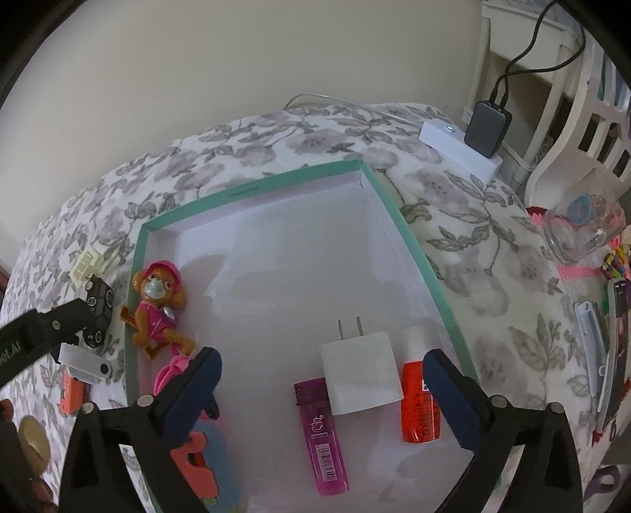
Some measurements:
> How far from the camera would you say the toy dog at [157, 308] is in cm? Tell me briefly.
15.3 centimeters from the camera.
> What's the 3D distance the tray at [252, 189] to the toy dog at [157, 308] in cm? Tell me briefly.
About 13.5 centimeters, straight-line.
> How far from the camera would you say the charger at [361, 373] is in cm? Tell me briefly.
It's roughly 12.8 centimeters from the lens.
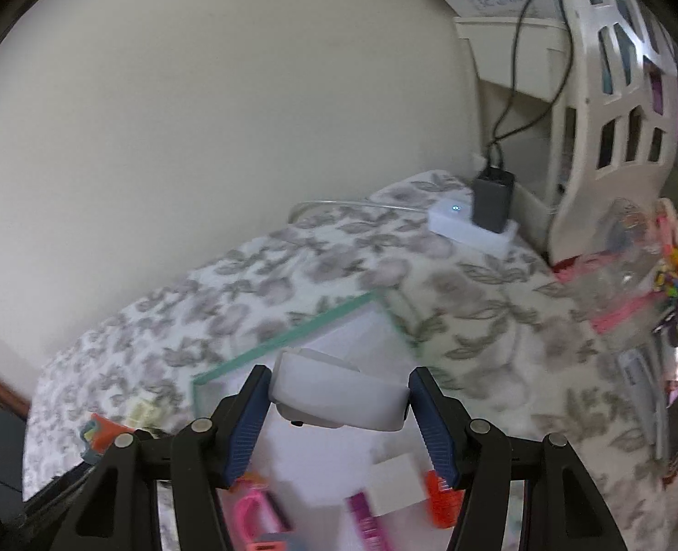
> How far from the camera would you say the surface at [363, 327] is in cm? Tell me briefly.
29.6 centimeters from the camera.
> What's the 3D distance the surface at [454, 296] to the white block at [394, 481] in cm? Tell me briefly.
About 20.1 centimeters, straight-line.
> How far from the camera would you say the white block at [394, 481] is in cm? Tell me briefly.
It's roughly 16.7 centimeters from the lens.
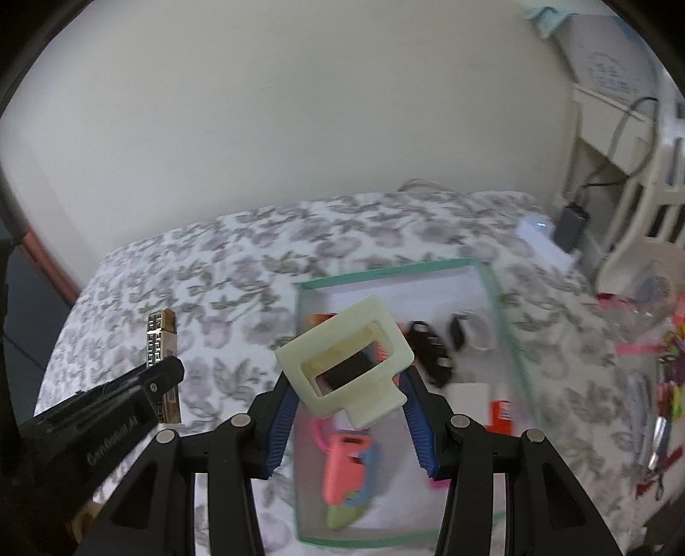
> How far from the camera would you say the green-rimmed white tray at [385, 272] is in cm? Tell me briefly.
32.7 centimeters from the camera.
> What's the 3D distance the green-rimmed white tray at [385, 272] to the white box at [544, 240] in cm? Tell me briefly.
About 26.7 centimeters, straight-line.
> How far from the camera would you say the white box at [544, 240] is in cm? Tell me briefly.
It's roughly 32.0 centimeters from the lens.
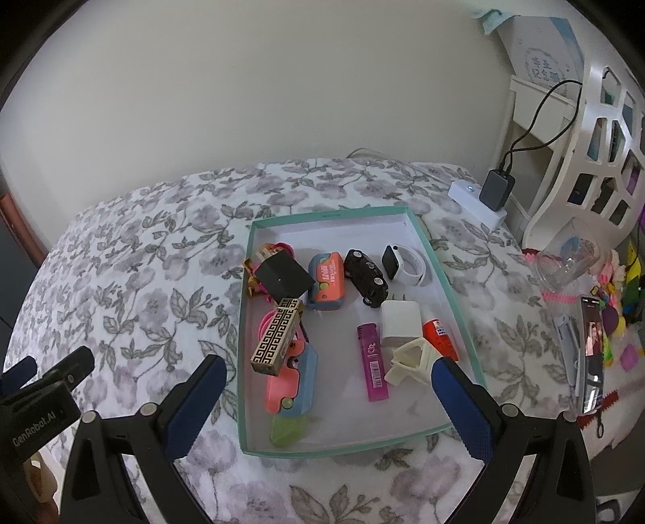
> How far from the camera would you say the black toy car at [366, 277] is in cm? Tell me briefly.
27.5 centimeters from the camera.
> What's the 3D distance the black cube adapter at [284, 278] to the black toy car at [366, 277] in cm? Tell me briefly.
About 9.1 centimeters, straight-line.
> How far from the camera would you say the gold patterned box at [277, 341] is in cm? Tell me briefly.
It's roughly 19.4 centimeters from the lens.
